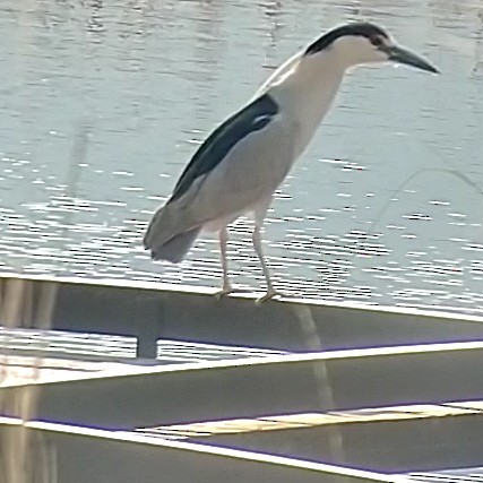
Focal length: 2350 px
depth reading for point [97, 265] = 3.2 metres
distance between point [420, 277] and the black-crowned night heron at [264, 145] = 0.3 metres
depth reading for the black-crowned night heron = 3.3 metres
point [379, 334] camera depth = 2.7 metres
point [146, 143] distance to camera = 3.9 metres
